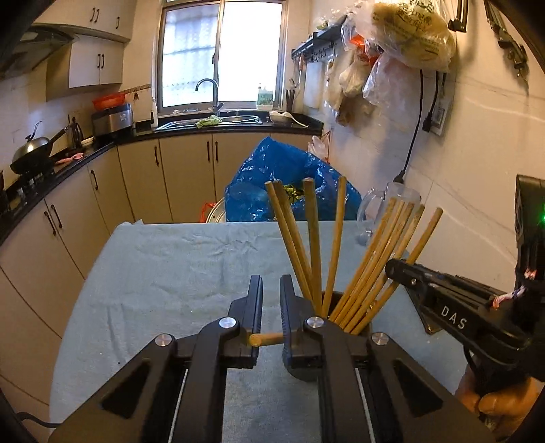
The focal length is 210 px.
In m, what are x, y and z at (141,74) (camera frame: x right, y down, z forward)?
(-1.141, -1.347, 1.206)

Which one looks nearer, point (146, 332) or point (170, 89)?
point (146, 332)

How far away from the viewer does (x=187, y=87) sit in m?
1.49

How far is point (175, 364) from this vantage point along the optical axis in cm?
6.1

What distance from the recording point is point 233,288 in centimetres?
32.9

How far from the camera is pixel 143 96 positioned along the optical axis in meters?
1.33

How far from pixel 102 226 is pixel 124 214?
11.97 inches

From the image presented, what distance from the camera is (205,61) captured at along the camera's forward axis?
137.3cm

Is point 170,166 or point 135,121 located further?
point 135,121

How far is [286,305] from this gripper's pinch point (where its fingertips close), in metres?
0.03

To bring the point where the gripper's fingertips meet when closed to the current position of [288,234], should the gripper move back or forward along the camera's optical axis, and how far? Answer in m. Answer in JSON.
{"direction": "forward", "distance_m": 0.028}

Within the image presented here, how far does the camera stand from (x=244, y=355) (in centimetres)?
6.8

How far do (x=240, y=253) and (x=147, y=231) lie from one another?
9.05 inches

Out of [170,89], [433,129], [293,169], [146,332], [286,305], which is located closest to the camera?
[286,305]

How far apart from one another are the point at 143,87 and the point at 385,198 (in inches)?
79.31

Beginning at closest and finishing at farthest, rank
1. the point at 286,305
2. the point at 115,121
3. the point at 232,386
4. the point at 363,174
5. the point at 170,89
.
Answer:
the point at 286,305 < the point at 232,386 < the point at 363,174 < the point at 115,121 < the point at 170,89

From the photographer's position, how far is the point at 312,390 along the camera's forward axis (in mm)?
200

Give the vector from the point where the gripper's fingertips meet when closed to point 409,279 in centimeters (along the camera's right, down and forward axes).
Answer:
(11.3, 0.8, 1.0)

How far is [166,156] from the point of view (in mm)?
1224

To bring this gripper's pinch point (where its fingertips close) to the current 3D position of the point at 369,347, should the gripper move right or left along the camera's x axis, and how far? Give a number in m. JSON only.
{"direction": "right", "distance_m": 0.039}

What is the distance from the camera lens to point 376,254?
0.19 m

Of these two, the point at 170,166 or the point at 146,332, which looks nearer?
the point at 146,332

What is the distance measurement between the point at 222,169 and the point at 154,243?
103.9 centimetres

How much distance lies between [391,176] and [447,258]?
351mm

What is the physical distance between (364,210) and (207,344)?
1.314ft

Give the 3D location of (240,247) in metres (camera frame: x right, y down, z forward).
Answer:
(-0.061, 0.040, 0.407)

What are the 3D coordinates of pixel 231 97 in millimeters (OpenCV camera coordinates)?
(-356, -1155, 1594)
